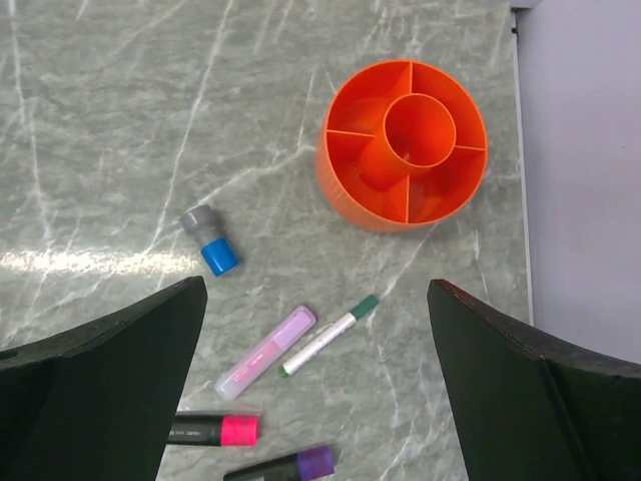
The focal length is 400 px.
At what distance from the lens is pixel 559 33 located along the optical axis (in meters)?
0.434

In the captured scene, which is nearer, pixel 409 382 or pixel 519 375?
pixel 519 375

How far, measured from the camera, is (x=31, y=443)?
0.066m

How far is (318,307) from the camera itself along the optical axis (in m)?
0.410

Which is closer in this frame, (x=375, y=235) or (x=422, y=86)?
(x=422, y=86)

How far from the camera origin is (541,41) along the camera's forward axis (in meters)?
0.463

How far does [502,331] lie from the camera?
0.092 metres

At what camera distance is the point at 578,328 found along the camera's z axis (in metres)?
0.388

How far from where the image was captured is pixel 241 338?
1.308ft

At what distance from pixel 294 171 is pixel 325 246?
0.086 meters

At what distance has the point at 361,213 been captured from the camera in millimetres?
346

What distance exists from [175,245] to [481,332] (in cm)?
36.2

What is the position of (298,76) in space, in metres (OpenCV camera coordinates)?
(-0.032, -0.180, 0.438)

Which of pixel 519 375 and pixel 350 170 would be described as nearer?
pixel 519 375

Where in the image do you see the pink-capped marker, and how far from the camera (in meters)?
(215, 429), 0.371 meters

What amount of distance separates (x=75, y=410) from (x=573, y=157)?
1.520 feet

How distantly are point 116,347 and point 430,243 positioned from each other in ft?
1.238

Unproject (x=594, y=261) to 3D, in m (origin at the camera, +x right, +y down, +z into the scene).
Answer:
(0.256, 0.022, 0.374)
